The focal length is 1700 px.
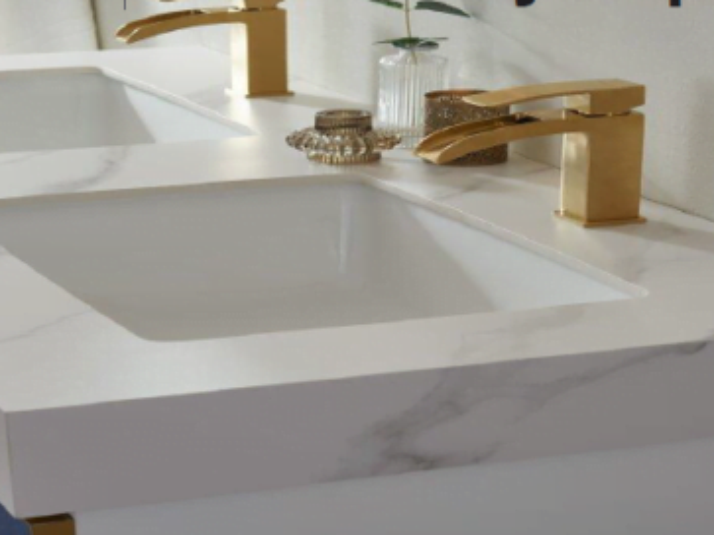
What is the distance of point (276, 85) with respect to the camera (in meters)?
1.95

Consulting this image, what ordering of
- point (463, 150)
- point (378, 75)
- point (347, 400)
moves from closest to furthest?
point (347, 400)
point (463, 150)
point (378, 75)

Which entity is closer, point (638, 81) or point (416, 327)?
point (416, 327)

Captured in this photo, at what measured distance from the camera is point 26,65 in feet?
7.04

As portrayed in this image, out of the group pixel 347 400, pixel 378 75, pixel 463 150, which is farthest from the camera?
pixel 378 75

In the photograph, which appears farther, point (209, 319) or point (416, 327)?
point (209, 319)

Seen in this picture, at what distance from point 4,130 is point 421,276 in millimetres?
822

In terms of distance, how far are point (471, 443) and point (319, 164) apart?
0.61 m

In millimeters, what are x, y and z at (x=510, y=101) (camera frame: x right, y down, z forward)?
(113, -122, 1256)

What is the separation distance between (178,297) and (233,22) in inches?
20.1

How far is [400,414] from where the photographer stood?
976 mm

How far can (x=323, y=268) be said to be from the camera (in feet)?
5.00

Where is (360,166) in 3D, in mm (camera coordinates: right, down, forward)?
(4, -93, 1558)

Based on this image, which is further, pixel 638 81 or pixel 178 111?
pixel 178 111

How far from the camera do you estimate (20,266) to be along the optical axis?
1.21 metres

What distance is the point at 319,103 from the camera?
1907 mm

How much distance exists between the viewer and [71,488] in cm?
94

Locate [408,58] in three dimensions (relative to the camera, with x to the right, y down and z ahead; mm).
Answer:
(49, -203, 1651)

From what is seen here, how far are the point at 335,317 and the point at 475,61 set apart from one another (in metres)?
0.35

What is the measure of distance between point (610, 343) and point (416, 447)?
136mm

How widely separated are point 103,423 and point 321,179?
24.4 inches

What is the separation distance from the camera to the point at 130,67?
215 centimetres

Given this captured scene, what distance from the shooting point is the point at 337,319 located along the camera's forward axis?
4.83ft
